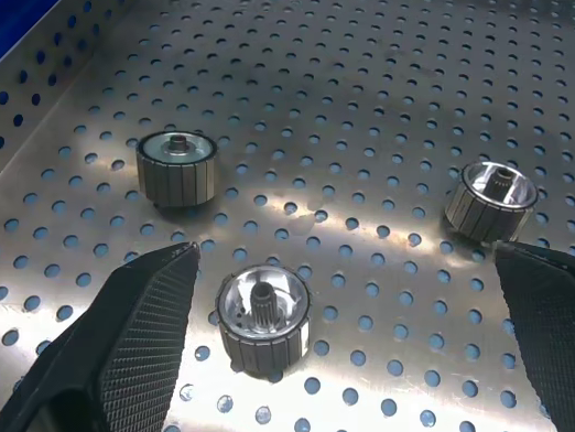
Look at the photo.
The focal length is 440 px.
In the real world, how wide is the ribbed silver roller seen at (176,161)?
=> Just about 3.7 cm.
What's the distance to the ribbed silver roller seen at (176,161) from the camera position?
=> About 21.6 cm from the camera.
